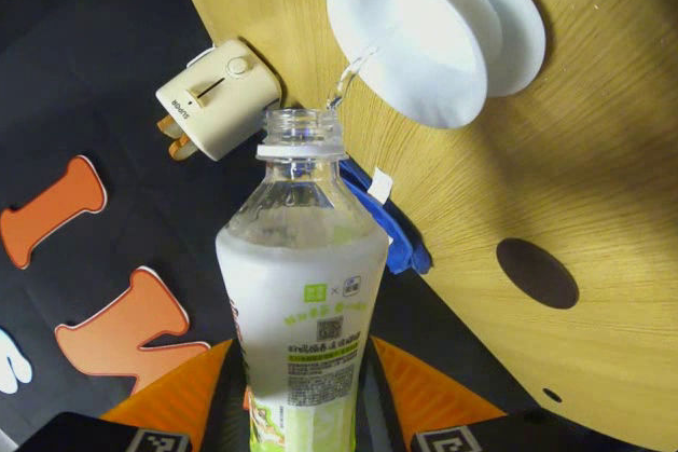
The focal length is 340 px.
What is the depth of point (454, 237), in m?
0.362
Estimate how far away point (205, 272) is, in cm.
55.9
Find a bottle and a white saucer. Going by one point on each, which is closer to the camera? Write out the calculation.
Bottle: at (302, 243), depth ≈ 9.1 cm
White saucer: at (512, 67), depth ≈ 12.1 cm
Depths: 9.1 < 12.1
Closer: bottle
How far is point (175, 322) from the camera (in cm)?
52.5
